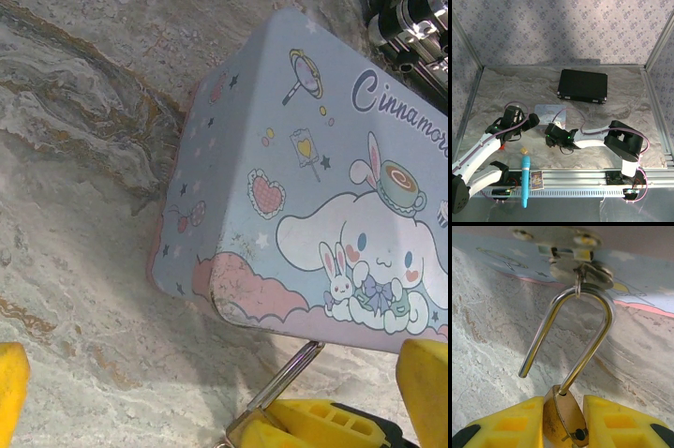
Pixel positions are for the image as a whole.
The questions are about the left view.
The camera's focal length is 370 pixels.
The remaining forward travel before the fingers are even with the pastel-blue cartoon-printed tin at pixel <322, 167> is 8 centimetres.
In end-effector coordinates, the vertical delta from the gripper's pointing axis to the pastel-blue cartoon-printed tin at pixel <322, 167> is 3 centimetres up.
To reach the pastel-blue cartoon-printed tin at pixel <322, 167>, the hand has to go right.
